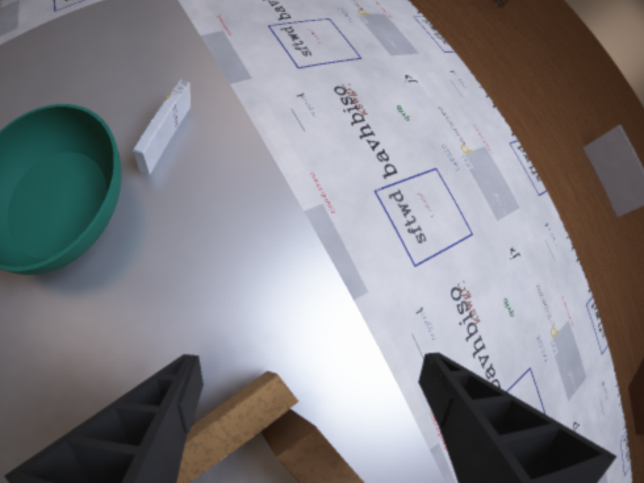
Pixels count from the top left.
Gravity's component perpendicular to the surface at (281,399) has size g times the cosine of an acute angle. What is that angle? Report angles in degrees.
0
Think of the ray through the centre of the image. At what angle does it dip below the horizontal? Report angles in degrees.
65
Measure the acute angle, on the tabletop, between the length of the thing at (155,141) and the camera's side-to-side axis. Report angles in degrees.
73
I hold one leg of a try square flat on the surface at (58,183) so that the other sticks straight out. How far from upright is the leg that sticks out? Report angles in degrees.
0
